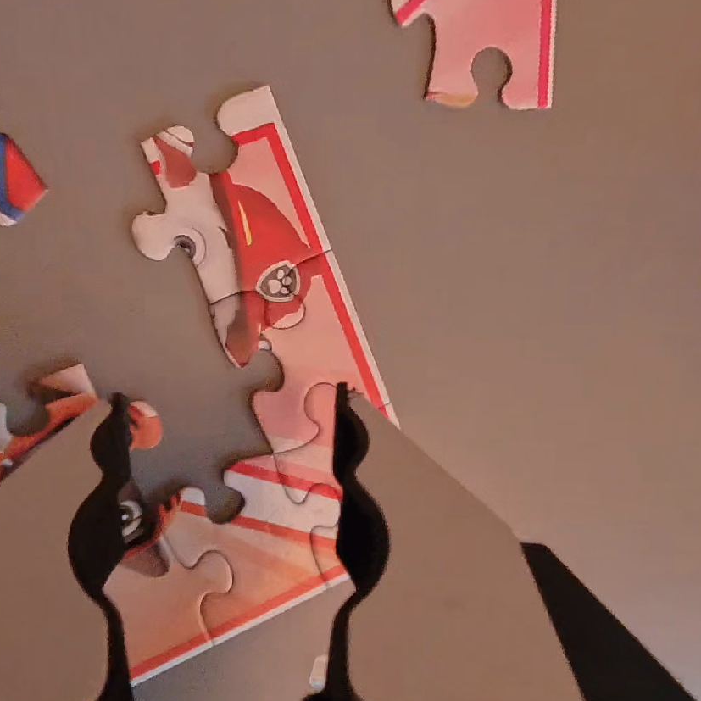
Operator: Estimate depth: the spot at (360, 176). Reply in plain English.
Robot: 17.8cm.
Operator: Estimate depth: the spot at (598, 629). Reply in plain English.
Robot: 8.2cm.
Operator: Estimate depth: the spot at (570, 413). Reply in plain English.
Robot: 19.6cm.
